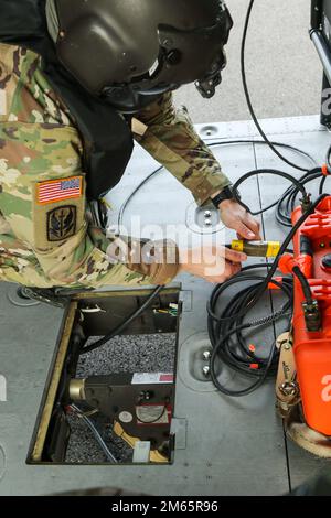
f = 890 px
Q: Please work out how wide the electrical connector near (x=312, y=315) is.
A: 0.1 feet
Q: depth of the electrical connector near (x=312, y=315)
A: 5.6 feet
